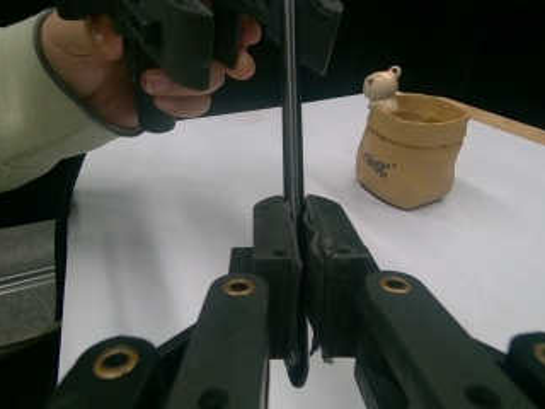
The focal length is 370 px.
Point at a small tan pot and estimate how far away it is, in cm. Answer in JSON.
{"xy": [411, 144], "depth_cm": 28.3}
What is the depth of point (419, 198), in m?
0.305
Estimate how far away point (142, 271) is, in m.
0.253
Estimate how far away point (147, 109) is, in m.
0.233
